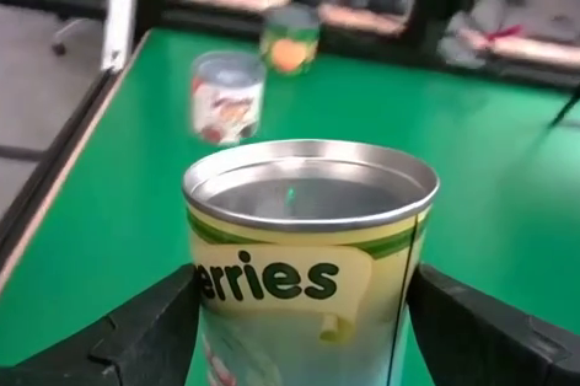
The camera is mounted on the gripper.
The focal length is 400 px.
horizontal and vertical TCP correction for the can at column 307, row 208 (cm; count right and up as positive): (-0.2, +2.0)
fingertip plane to the can at column 307, row 208 (cm): 0.6
